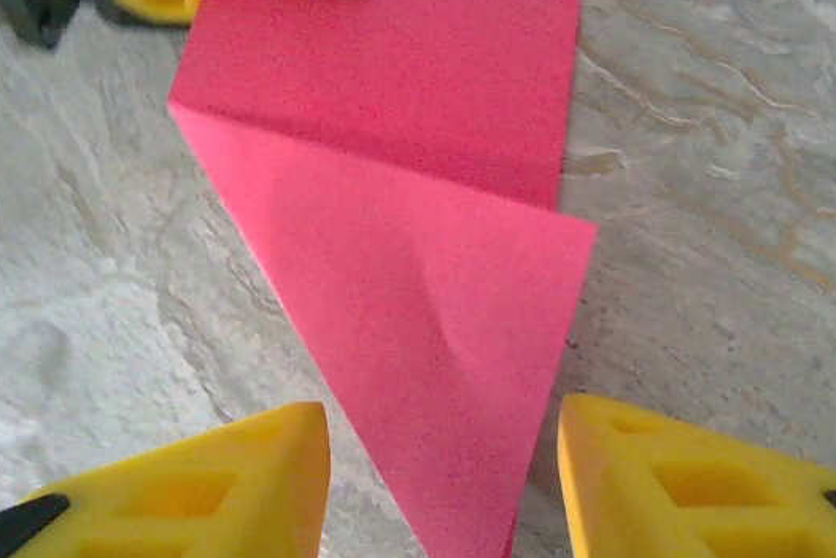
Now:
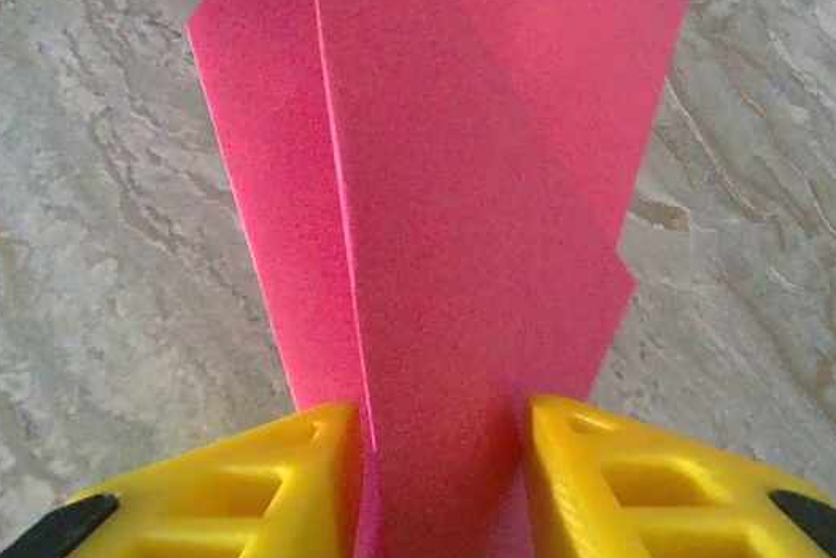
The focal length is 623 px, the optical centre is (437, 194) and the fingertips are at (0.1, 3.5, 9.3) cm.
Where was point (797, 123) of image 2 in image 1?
[718, 21]
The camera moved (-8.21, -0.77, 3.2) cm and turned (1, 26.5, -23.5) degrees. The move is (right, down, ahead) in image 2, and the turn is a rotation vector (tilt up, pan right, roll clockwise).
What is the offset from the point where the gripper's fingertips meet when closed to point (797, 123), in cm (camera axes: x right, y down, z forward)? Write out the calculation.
Same point in image 1: (718, 21)
Lens distortion: small
Corrected for the turn = (718, 21) rotated by (-1, -26.5, 23.5) degrees = (457, 108)
Disparity in x = 457 - 797 = -340 px
Pixels from centre = 457 - 437 = 20 px
Depth = (focal length * move right - pixels from centre * move ahead) / disparity = (623 * (-8.21) - 20 * 3.2) / (-340) = (-5114.83 - 64) / (-340) = -5178.83 / (-340) = 15.2 cm
Right of the camera = (x - centre x) * depth / focal length = (797 - 437) * 15.2 / 623 = 8.8 cm
Down from the camera = (y - centre y) * depth / focal length = (123 - 194) * 15.2 / 623 = -1.7 cm
From the fingertips = (right, down, depth) - fingertips = (8.8, -1.7, 15.2) - (0.1, 3.5, 9.3) = (8.7, -5.2, 5.9) cm
Between the fingers? no
